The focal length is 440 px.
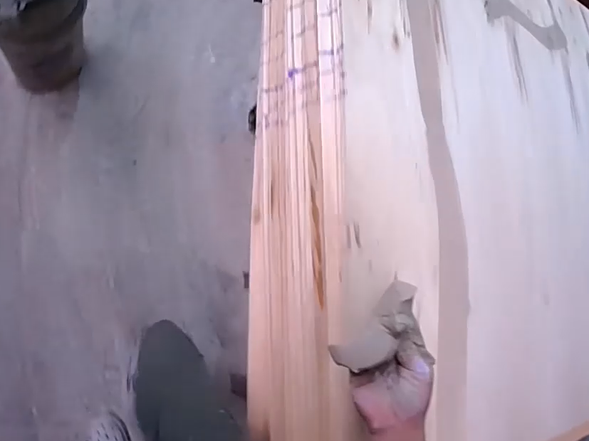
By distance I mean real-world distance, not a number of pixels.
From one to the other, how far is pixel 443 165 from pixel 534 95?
14.54 inches

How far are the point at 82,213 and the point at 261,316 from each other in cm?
69.9

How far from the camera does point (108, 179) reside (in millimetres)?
1246

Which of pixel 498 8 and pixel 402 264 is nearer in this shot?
pixel 402 264

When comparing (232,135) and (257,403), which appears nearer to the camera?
(257,403)

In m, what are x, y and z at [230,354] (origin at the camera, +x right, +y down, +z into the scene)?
(-0.206, 0.428, 1.344)

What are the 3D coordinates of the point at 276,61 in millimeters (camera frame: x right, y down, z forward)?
(-38, -335, 879)

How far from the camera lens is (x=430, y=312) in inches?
26.57

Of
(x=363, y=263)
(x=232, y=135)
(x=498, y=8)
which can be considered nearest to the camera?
(x=363, y=263)

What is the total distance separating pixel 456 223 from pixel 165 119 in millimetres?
995

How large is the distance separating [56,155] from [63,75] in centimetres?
25.4

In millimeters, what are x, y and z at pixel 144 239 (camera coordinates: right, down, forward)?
(-455, 54, 1273)

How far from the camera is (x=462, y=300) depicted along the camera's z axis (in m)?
0.701

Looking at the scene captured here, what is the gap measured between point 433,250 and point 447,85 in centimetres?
31.1

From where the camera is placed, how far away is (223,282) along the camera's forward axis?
137.3cm

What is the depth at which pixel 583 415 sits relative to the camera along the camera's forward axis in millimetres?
819

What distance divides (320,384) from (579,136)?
861 mm

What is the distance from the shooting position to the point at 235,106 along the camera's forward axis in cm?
147.6

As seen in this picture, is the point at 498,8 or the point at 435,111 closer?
the point at 435,111

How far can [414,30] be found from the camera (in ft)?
2.412

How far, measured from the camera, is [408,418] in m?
0.429

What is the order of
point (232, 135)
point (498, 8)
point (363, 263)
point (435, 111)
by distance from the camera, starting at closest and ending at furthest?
point (363, 263), point (435, 111), point (498, 8), point (232, 135)

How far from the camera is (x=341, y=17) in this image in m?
0.684
